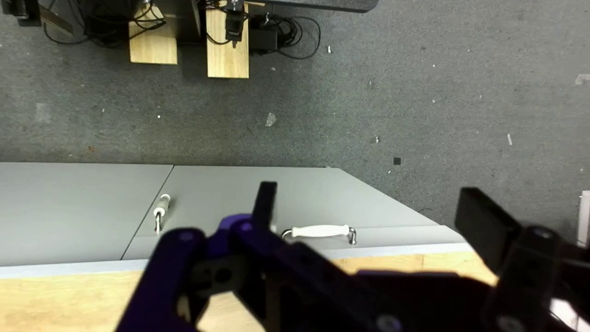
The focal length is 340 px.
**Question:** Compute the depth of point (x=279, y=127) in camera coordinates.
**Answer:** Close to 4 feet.

**Question:** Compute the depth of point (x=177, y=137) in camera coordinates.
**Answer:** Close to 4 feet.

**Question:** Compute the depth of point (x=266, y=135) in camera coordinates.
**Answer:** Close to 4 feet.

**Question:** Compute the depth of point (x=4, y=142) in camera coordinates.
**Answer:** Close to 4 feet.

**Question:** Compute the depth of point (x=353, y=164) in camera coordinates.
**Answer:** Close to 5 feet.

